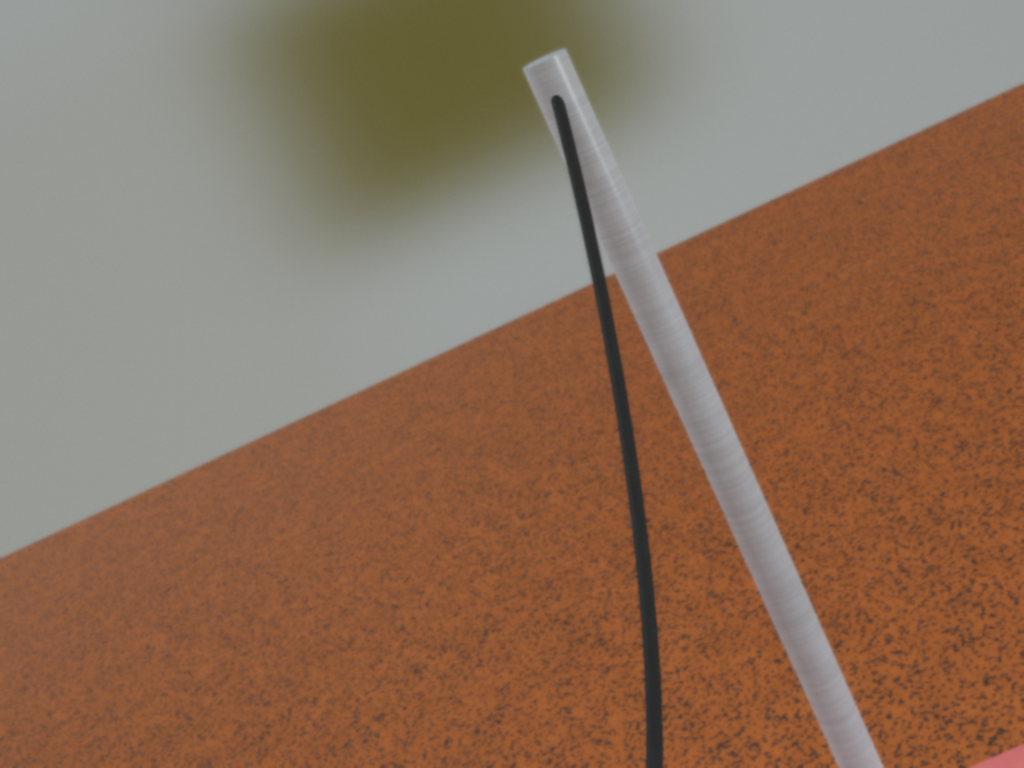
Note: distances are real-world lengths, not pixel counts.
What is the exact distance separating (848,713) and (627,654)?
193.2cm

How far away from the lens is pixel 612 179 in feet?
1.81

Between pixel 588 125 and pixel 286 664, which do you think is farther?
pixel 286 664

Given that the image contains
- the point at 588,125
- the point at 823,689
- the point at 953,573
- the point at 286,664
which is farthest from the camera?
the point at 286,664

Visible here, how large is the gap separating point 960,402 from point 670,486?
1.982 ft

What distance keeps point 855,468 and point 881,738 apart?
848mm

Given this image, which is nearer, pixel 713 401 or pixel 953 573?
pixel 713 401

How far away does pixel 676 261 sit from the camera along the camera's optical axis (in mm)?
4635

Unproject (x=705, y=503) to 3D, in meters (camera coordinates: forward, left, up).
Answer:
(2.935, -0.379, -0.234)

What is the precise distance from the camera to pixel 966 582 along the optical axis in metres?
2.27

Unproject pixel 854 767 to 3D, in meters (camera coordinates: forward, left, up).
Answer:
(0.628, -0.143, -0.161)

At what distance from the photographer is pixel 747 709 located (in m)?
2.22

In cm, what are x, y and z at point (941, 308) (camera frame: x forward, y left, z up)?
(331.7, -95.0, 16.7)

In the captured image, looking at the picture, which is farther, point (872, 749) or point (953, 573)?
point (953, 573)

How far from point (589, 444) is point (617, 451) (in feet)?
0.44

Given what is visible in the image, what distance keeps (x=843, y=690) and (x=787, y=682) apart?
65.71 inches

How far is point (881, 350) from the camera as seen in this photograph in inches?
127.92

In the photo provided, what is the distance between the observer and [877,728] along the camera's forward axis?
6.678 ft

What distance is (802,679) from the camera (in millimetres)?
619

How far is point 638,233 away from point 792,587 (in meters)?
0.16

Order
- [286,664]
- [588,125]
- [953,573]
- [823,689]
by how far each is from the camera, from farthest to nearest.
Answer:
[286,664] → [953,573] → [823,689] → [588,125]

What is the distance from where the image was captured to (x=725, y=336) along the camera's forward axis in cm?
378.9

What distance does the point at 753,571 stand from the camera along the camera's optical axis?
1.982 ft
